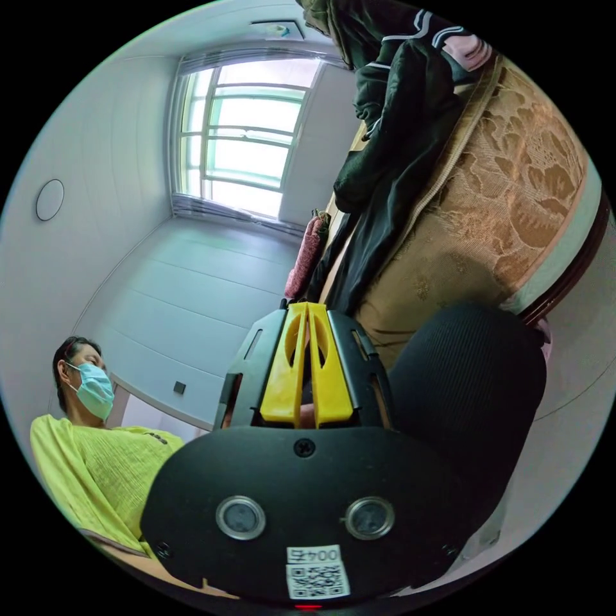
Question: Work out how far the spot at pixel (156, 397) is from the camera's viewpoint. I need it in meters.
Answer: around 1.158 m

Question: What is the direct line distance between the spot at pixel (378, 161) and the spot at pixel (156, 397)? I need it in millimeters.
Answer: around 2032 mm

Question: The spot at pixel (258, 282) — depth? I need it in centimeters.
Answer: around 212.2 cm

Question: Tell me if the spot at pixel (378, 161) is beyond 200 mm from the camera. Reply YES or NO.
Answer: YES

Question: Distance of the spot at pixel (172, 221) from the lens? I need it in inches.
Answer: around 92.4 in

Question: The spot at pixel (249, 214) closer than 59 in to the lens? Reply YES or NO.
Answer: NO

